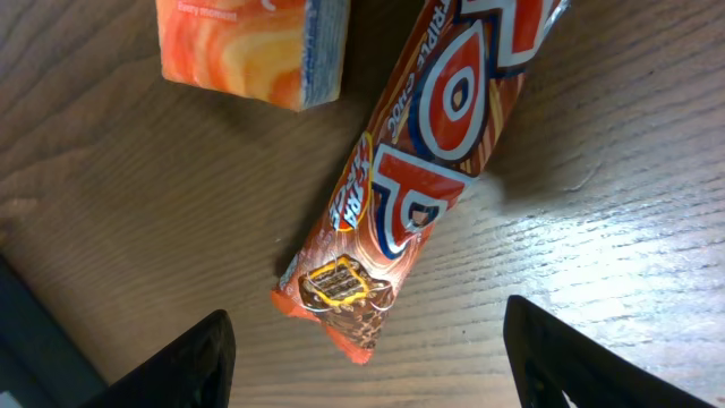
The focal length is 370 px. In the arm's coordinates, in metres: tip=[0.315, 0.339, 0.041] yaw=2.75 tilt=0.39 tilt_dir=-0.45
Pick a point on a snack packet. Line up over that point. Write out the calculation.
Snack packet: pixel (424, 147)
Going straight down, the gripper lands at: (389, 284)
Offset right in the picture ≈ 0.008 m
Offset up in the picture ≈ 0.046 m
Picture right, in the arm's axes = (cos(yaw), sin(yaw)) = (cos(2.75), sin(2.75)) = (-0.924, 0.382)
Picture up, in the arm's axes = (-sin(yaw), cos(yaw)) = (-0.382, -0.924)
Move = offset right × picture right + offset up × picture up = 0.008 × (-0.924, 0.382) + 0.046 × (-0.382, -0.924) = (-0.025, -0.039) m
New position = tip + move = (0.315, 0.339) + (-0.025, -0.039) = (0.290, 0.300) m
Distance to move = √((-0.025)² + (-0.039)²) = 0.046 m
Already lined up (within 0.02 m)? 0.046 ≥ 0.02, so no
